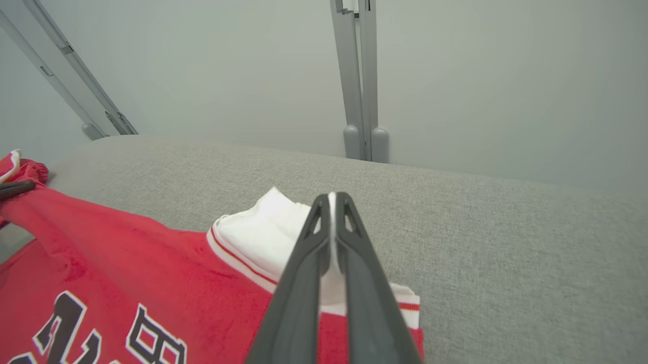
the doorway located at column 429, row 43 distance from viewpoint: no doorway in view
